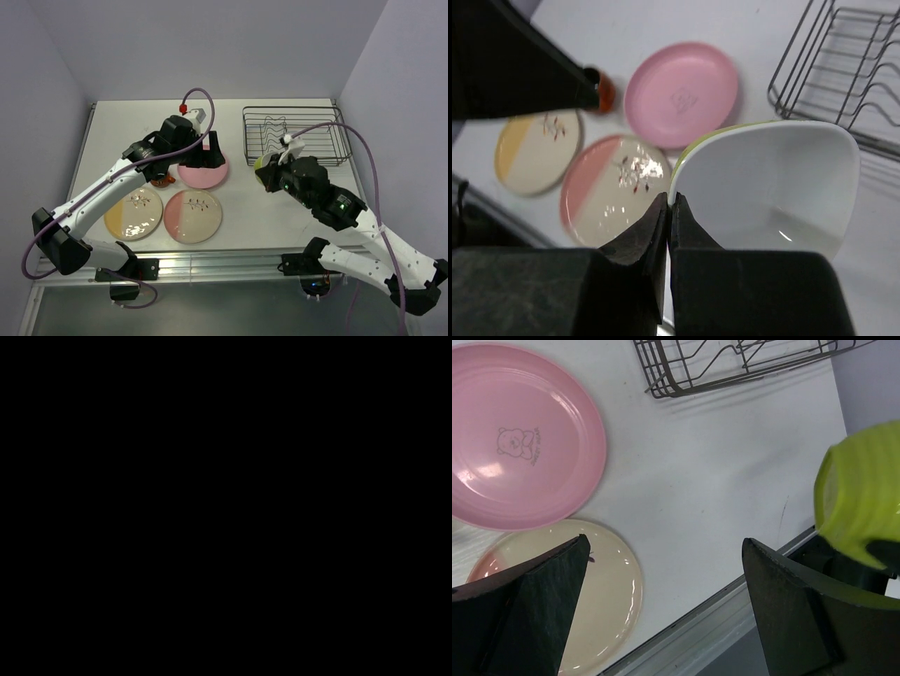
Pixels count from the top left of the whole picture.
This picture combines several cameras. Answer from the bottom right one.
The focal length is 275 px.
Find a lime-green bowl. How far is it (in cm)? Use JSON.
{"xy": [861, 494], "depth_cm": 17.6}
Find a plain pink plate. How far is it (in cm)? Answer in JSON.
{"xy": [522, 438], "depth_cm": 31.8}
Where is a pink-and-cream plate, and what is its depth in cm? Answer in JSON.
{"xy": [609, 585], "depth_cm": 37.1}
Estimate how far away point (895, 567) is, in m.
0.179
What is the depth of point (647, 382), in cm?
38.5
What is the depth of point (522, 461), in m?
0.320
